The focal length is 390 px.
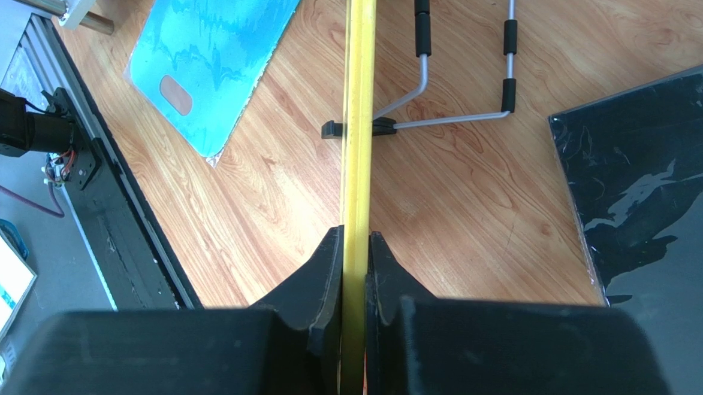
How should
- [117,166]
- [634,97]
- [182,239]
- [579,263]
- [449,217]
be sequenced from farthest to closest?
[117,166] > [182,239] > [449,217] > [579,263] > [634,97]

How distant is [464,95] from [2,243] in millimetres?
915

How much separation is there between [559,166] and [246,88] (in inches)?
13.95

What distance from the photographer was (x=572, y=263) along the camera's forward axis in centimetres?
29.4

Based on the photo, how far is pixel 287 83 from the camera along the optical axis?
0.438 metres

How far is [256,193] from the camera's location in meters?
0.458

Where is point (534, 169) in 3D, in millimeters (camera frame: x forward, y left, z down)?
(308, -147, -23)

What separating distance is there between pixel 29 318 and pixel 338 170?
0.738 metres

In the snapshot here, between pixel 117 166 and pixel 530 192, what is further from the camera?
pixel 117 166

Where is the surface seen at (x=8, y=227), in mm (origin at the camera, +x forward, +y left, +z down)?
(780, 698, 61)

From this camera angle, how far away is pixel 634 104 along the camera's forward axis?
0.261m

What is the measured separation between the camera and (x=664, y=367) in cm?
26.2

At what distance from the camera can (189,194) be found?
0.519m

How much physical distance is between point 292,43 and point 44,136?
46.3 cm

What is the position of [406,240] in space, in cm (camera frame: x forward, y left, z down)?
(36.3, -5.2, 4.0)

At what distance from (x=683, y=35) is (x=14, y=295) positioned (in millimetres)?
1040

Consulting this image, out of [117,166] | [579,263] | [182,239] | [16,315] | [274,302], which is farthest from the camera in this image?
[16,315]

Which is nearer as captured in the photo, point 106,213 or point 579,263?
point 579,263

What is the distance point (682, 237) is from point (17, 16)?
1.095 metres

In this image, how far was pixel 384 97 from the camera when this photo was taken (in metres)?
0.375

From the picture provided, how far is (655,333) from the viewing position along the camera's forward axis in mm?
265

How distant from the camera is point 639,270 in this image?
268 mm
